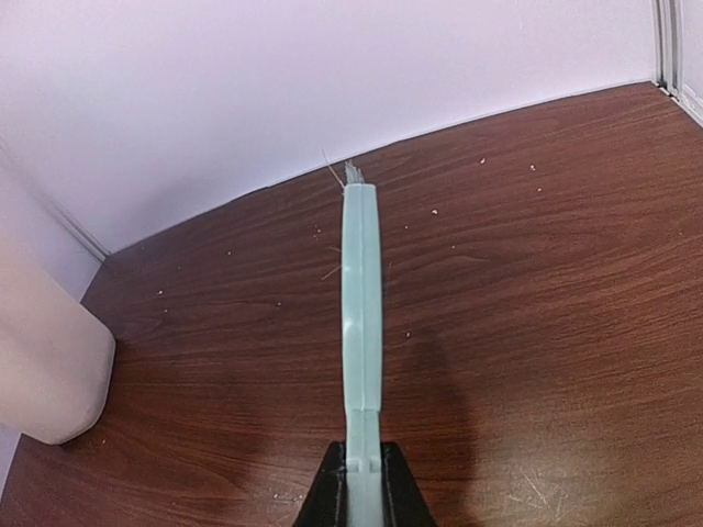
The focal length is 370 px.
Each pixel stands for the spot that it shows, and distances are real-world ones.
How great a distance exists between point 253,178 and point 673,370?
0.596 m

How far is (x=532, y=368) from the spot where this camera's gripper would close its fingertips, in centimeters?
17.5

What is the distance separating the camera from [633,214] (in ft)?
0.835

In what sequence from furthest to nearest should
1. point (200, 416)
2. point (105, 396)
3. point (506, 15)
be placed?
point (105, 396), point (506, 15), point (200, 416)

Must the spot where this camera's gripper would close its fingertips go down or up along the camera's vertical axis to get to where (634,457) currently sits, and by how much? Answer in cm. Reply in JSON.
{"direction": "down", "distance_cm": 6.0}

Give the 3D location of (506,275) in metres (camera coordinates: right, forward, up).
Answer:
(0.119, 0.279, -0.011)

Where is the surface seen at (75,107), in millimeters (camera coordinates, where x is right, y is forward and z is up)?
(-510, 501, 279)

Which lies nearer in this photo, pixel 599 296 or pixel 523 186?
pixel 599 296

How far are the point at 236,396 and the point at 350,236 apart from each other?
0.277 metres

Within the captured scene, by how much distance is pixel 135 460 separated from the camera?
0.313m

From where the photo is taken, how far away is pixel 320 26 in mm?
402

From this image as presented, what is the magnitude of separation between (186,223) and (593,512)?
27.29 inches

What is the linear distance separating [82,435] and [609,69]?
0.873 metres

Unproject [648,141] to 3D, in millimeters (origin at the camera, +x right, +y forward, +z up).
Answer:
(306, 292, 126)

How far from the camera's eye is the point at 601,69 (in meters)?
0.378

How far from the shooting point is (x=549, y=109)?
1.298ft

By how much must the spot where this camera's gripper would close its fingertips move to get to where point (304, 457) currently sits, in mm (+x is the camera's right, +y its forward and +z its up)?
(-41, 159, -92)

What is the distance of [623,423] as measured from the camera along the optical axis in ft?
0.558

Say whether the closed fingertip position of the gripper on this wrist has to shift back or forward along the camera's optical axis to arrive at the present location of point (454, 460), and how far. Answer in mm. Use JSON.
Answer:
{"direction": "forward", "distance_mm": 115}

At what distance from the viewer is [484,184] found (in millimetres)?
357

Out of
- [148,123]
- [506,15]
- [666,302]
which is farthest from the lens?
[148,123]

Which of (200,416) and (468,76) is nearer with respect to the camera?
(200,416)

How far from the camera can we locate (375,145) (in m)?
0.512

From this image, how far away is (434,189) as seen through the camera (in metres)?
0.387

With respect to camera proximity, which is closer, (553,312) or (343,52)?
(553,312)

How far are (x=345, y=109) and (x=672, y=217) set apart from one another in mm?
415

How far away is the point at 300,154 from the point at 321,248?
0.211 m
